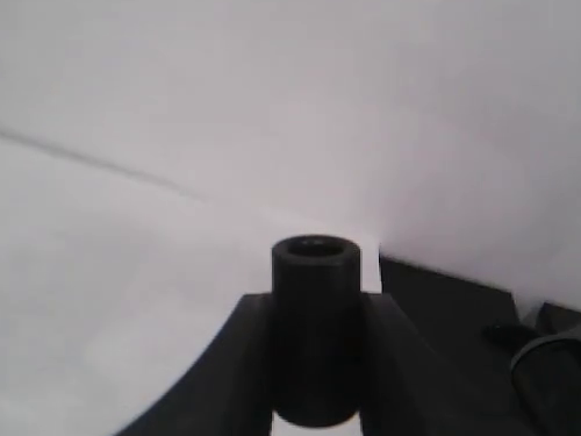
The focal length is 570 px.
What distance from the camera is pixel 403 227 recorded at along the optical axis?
0.722 m

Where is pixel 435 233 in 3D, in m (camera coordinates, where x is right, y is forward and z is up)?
(0.182, 0.720, -0.019)

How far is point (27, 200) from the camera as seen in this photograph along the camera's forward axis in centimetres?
71.7

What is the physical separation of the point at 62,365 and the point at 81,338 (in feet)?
0.111

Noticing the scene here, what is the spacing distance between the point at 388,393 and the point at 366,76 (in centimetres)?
56.8

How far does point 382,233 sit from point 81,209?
37.7cm

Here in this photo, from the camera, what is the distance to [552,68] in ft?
1.923

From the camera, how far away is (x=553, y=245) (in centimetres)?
70.7

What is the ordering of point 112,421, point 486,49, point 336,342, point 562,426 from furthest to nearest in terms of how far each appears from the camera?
point 486,49, point 112,421, point 562,426, point 336,342

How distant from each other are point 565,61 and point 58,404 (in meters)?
0.577

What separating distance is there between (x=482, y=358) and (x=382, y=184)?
0.761ft

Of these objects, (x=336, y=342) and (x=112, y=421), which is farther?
(x=112, y=421)

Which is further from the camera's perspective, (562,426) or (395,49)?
(395,49)

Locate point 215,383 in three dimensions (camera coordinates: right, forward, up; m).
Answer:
(-0.011, 0.083, -0.023)

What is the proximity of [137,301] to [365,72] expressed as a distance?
344 mm

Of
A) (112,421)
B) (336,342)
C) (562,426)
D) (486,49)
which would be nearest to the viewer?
(336,342)

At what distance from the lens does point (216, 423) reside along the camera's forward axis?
0.073 m

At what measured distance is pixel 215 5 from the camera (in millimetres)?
601

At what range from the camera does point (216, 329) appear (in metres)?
0.604

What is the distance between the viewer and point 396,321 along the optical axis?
0.333 ft

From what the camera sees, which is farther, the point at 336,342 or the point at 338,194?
the point at 338,194

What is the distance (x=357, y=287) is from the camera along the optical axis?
0.112m

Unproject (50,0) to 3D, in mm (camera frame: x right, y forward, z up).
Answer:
(-261, 624, 237)
